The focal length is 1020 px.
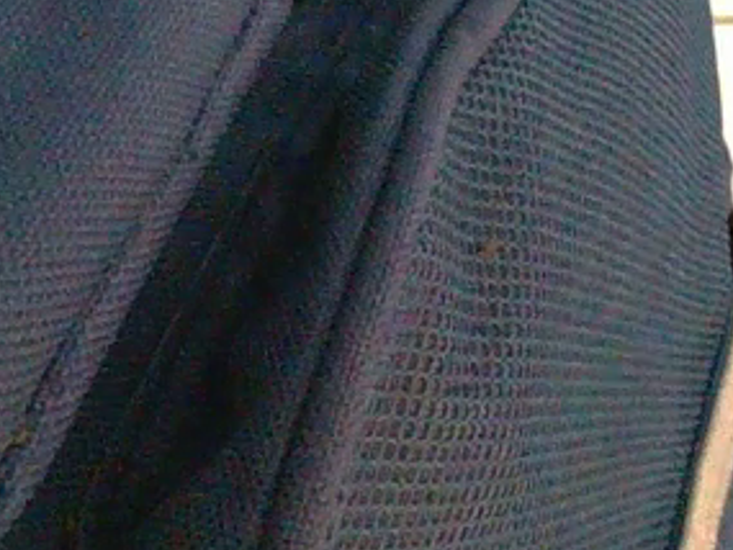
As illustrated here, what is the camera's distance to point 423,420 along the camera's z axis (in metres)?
0.10

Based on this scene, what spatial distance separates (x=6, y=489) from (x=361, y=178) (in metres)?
0.04

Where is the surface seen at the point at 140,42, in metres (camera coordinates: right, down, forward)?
(-0.023, -0.023, 0.100)

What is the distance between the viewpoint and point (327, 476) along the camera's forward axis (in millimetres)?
86

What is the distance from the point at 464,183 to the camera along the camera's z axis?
10.6cm

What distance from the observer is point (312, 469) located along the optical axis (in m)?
0.09

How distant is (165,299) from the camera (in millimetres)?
103

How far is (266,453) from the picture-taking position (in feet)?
0.28

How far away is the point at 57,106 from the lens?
0.09m

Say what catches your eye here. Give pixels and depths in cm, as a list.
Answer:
- bag [489,289]: 11.0 cm

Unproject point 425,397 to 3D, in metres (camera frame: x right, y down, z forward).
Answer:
(0.006, 0.012, 0.102)

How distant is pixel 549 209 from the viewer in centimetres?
11.8
